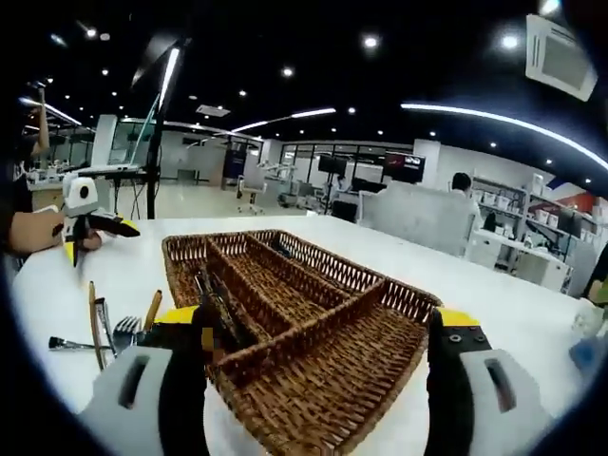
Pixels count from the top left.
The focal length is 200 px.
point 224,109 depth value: 4.43 meters.
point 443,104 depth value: 2.58 meters.
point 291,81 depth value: 3.19 meters.
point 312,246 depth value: 0.37 meters.
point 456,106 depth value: 2.46 meters.
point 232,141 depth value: 5.22 meters.
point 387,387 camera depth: 0.13 meters.
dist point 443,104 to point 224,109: 5.15 meters.
